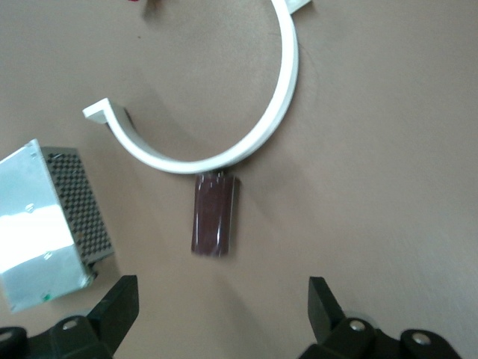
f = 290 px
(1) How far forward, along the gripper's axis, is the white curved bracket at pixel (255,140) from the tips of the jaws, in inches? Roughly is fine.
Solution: About 2 in
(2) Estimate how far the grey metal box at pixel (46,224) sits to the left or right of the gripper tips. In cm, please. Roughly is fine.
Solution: Left: 15 cm
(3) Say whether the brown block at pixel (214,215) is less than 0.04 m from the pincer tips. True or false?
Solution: False
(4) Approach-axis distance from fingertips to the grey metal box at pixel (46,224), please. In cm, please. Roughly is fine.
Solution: About 8 cm
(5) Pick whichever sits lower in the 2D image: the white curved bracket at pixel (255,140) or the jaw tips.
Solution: The jaw tips
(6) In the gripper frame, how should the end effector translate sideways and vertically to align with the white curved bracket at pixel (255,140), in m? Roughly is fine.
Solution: Right: 0.02 m, then up: 0.09 m
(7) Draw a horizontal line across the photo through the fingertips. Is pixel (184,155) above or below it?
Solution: Above
